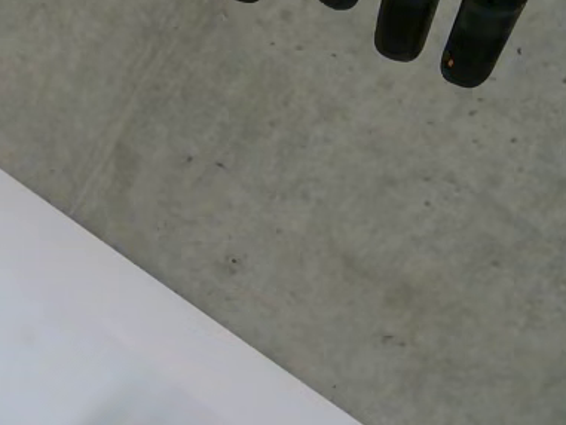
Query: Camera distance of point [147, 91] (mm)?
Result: Depth: 697 millimeters.
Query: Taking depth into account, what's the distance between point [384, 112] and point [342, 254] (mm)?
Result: 169 millimeters
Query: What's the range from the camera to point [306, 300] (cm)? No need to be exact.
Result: The camera is 71 centimeters from point [306, 300].
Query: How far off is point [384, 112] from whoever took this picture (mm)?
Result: Close to 660 millimeters.
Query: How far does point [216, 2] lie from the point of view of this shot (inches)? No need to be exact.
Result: I'd estimate 26 inches.
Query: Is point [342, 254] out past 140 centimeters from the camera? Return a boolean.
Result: false
